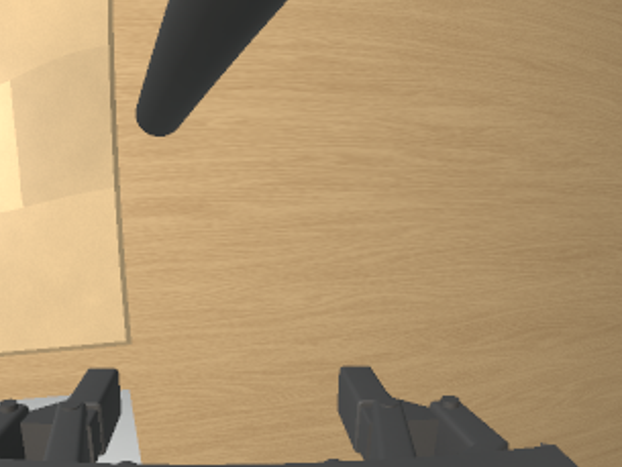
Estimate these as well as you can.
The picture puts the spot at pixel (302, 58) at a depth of one hundred fifteen centimetres.
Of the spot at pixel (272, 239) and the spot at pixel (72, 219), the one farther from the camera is the spot at pixel (272, 239).
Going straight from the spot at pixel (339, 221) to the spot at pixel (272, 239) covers fourteen centimetres.
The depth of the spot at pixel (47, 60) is nineteen centimetres.
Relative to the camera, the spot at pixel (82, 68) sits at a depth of nineteen centimetres.
